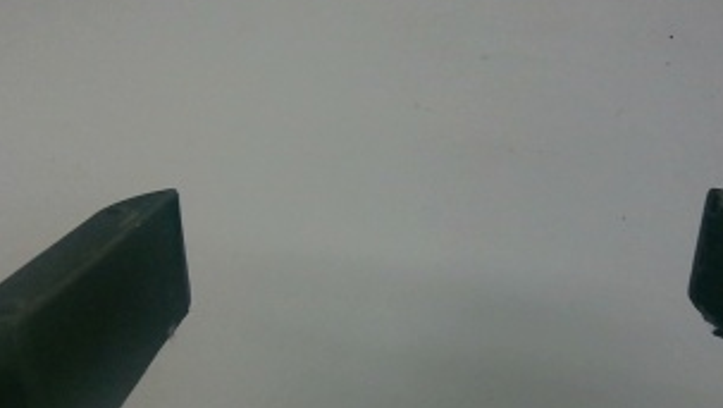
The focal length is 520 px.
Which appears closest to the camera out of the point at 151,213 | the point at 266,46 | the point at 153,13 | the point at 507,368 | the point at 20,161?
the point at 151,213

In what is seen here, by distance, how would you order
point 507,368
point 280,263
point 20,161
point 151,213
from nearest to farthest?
point 151,213
point 507,368
point 280,263
point 20,161

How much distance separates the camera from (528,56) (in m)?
0.27

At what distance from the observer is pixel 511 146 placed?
230 mm

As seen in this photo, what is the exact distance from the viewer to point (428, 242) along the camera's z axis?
0.674 feet

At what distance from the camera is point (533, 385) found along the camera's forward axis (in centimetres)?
16.8

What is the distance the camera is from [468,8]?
0.30 metres

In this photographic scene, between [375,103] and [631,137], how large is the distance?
120 millimetres

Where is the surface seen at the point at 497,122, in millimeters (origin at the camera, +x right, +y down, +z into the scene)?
(64, -38, 240)

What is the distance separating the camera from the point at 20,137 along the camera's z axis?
0.27m

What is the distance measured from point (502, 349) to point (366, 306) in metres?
0.05

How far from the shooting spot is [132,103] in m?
0.28

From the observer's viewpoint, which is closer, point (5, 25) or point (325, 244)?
point (325, 244)

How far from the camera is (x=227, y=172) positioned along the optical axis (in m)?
0.24

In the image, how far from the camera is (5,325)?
0.06 metres

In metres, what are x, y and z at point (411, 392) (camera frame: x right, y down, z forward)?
(0.017, 0.061, 0.171)

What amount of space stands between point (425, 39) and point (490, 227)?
0.13 m

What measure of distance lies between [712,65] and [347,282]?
0.700 feet

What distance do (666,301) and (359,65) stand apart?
182 mm

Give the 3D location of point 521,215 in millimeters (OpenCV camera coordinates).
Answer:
(65, 5, 208)

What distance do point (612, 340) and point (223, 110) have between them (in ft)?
0.67

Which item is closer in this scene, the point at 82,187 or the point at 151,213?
the point at 151,213

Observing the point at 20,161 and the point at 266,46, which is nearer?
the point at 20,161
